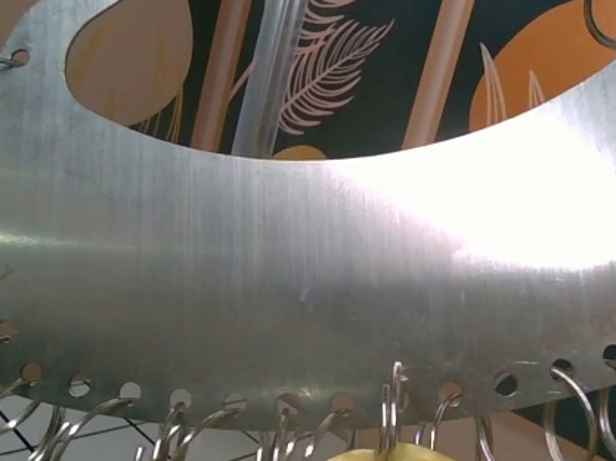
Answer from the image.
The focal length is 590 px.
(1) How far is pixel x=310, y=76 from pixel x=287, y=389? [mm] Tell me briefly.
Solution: I get 744 mm.
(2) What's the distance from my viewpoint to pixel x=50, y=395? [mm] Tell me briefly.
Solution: About 114 mm from the camera.
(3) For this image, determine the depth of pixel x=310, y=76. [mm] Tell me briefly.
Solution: 812 mm, roughly.
